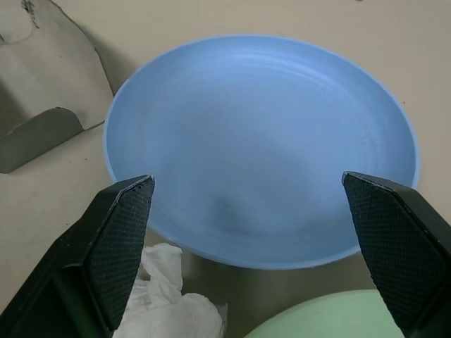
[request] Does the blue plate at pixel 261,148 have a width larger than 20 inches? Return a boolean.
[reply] False
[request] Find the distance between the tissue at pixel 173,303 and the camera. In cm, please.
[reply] 11.4 centimetres
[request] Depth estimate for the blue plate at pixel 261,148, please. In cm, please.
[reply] 19.5 centimetres
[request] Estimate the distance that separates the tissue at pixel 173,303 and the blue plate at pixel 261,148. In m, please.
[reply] 0.117 metres
